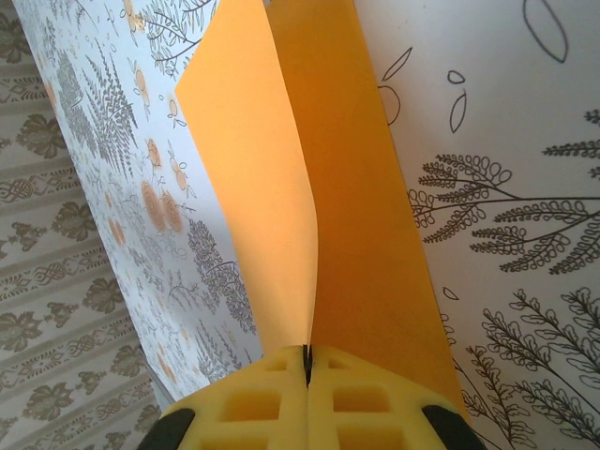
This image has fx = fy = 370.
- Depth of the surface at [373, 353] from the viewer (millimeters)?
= 107
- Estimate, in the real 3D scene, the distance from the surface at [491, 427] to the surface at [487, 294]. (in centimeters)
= 4.0
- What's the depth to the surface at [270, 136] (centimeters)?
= 11.9
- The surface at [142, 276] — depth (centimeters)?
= 40.4
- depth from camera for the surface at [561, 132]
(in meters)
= 0.061
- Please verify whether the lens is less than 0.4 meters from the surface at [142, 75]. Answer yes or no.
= yes
